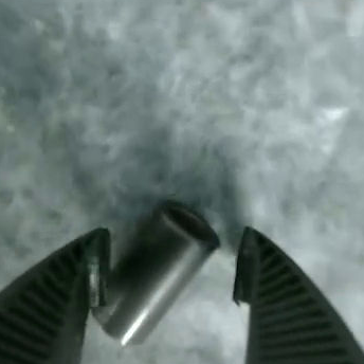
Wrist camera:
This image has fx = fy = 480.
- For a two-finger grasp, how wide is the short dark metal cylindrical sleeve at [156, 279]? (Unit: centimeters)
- 1.6 cm
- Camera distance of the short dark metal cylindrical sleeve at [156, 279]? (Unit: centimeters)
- 11.6 cm
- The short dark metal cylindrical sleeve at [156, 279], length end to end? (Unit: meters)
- 0.036 m
